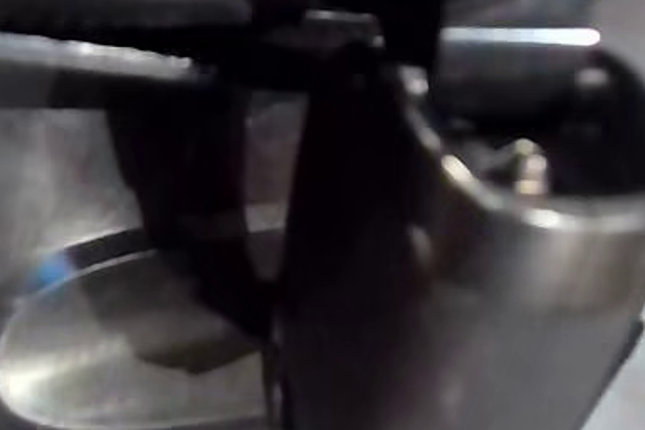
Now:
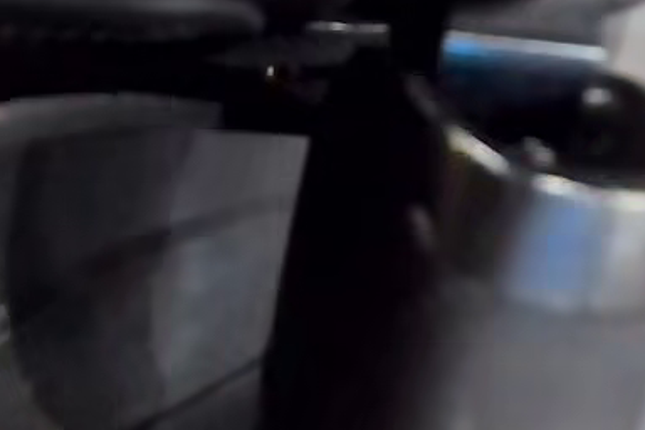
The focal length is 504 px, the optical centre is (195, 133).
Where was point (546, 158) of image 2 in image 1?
on the gripper
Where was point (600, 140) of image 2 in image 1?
on the gripper
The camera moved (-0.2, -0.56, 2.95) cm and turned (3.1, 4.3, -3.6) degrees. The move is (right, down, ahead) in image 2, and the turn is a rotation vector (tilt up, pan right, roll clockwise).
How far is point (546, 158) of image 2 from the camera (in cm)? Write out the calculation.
Match in image 1: it moves with the camera, so can't triangulate
Depth ≈ 4.3 cm
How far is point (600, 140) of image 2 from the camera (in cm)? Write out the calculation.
Match in image 1: it moves with the camera, so can't triangulate
Depth ≈ 4.5 cm
